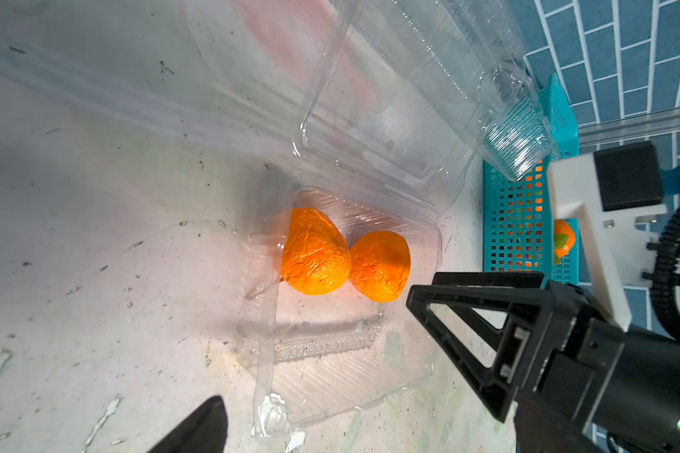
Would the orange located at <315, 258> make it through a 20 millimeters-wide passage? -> Nope
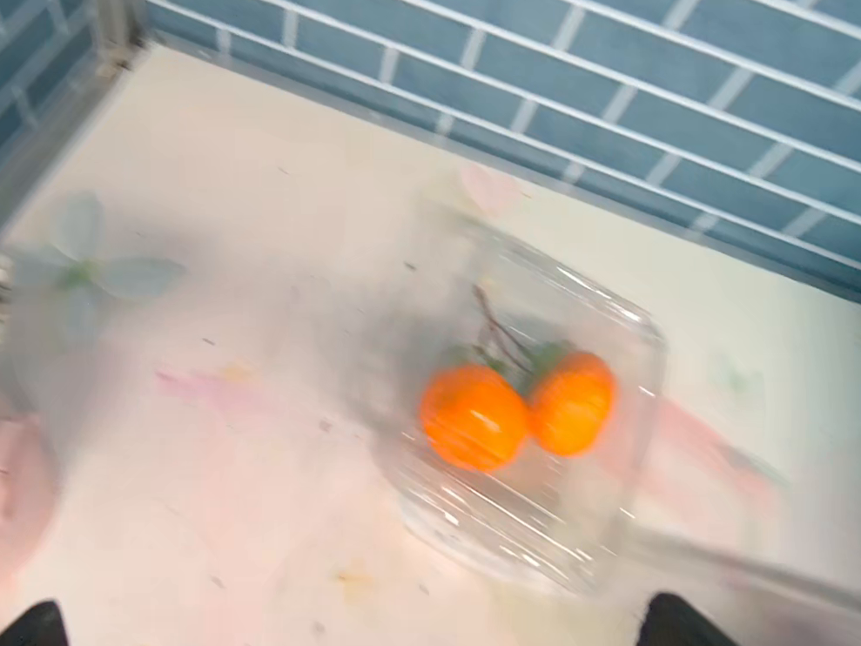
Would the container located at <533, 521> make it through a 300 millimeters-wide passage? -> Yep
